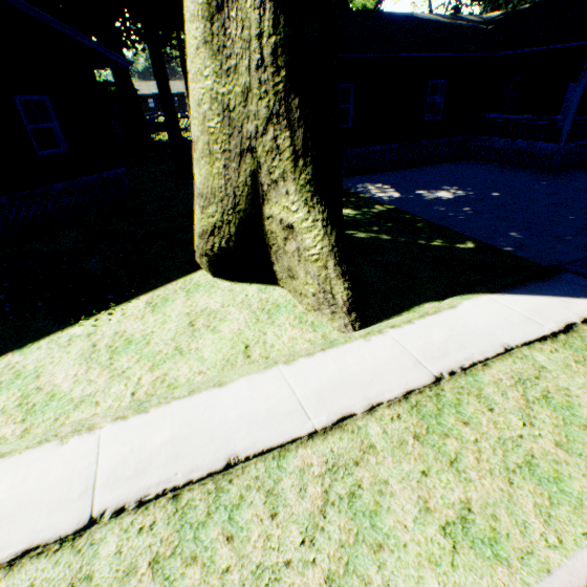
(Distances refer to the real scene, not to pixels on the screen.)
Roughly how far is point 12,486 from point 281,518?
2.73m

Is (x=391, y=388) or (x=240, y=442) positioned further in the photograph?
(x=391, y=388)

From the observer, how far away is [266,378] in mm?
4437

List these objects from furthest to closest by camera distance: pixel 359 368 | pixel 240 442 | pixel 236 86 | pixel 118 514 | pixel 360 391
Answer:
pixel 236 86 > pixel 359 368 > pixel 360 391 > pixel 240 442 > pixel 118 514

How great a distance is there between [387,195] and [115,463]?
1161 centimetres

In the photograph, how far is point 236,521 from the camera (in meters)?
2.92

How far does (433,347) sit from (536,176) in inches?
520

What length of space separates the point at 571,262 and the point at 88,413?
917 centimetres

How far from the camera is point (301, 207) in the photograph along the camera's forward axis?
5.65m

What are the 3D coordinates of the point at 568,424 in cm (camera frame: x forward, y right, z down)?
(351, 302, 143)

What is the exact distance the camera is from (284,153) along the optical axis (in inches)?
218

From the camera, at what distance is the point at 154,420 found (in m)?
3.96

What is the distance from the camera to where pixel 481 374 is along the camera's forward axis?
423 cm

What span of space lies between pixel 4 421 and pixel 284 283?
4506 mm

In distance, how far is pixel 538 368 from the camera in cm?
425

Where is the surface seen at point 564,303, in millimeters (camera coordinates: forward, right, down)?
(5503, 4599, 174)

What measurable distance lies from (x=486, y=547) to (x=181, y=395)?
3.51 m

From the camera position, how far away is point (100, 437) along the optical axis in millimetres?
3811

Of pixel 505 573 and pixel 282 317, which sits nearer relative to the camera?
pixel 505 573

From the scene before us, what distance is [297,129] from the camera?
540cm

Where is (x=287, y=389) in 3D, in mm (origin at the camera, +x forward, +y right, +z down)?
(4250, -66, 1232)

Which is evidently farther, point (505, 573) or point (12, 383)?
point (12, 383)

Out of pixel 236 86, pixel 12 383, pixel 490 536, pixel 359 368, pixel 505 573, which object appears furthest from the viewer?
pixel 236 86
